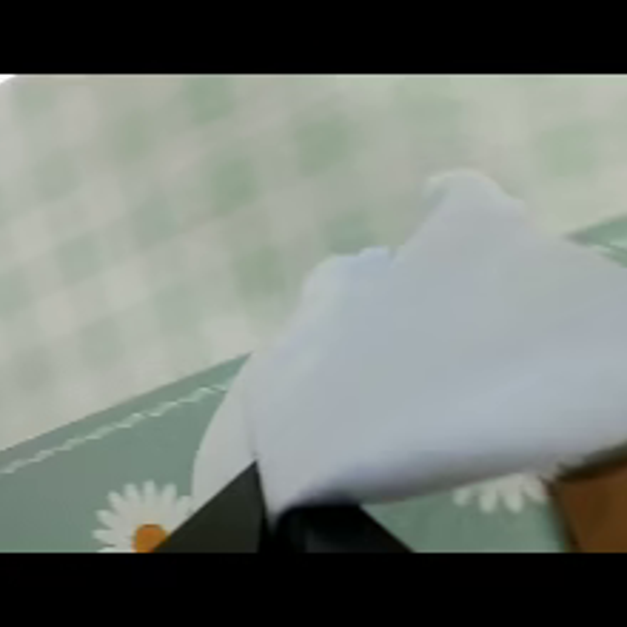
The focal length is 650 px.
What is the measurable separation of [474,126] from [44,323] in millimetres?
429

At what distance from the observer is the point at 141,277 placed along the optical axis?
598mm

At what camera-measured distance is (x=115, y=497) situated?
0.610 metres

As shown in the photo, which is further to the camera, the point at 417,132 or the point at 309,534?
the point at 417,132

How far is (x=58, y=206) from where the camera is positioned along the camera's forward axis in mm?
613

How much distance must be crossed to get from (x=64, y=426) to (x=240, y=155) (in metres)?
0.312

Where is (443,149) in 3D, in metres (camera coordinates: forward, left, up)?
(0.524, -0.100, 0.127)

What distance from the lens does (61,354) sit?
2.043 ft

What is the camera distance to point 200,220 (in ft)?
1.905

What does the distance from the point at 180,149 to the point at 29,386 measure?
0.277 m

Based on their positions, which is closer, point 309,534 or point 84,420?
point 309,534

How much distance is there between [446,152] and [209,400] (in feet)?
0.952

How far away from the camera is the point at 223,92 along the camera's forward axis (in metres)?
0.565

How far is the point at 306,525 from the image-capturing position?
14.9cm

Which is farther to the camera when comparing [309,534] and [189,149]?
[189,149]

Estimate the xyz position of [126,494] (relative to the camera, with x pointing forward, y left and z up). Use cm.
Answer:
(60.8, 17.8, -17.3)

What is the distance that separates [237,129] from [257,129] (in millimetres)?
18

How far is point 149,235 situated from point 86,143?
105 mm

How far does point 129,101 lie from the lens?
0.589 meters

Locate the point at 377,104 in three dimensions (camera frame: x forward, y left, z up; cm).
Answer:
(53.4, -5.0, 16.6)

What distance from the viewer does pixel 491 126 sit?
1.686 ft
